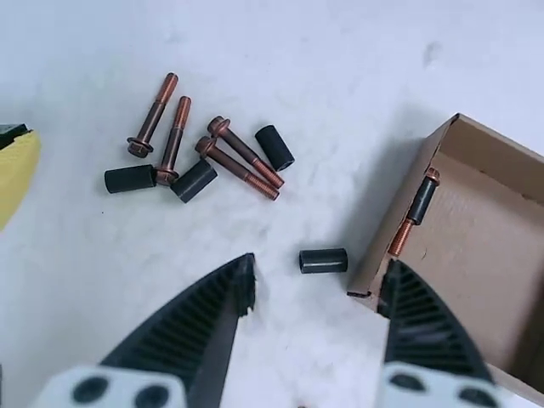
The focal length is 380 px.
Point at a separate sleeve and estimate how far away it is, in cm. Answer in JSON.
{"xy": [322, 260], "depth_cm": 28.1}
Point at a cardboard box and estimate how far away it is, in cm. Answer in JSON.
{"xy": [476, 255], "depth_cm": 30.3}
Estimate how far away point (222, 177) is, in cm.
30.4
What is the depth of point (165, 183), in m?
0.291
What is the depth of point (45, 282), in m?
0.281
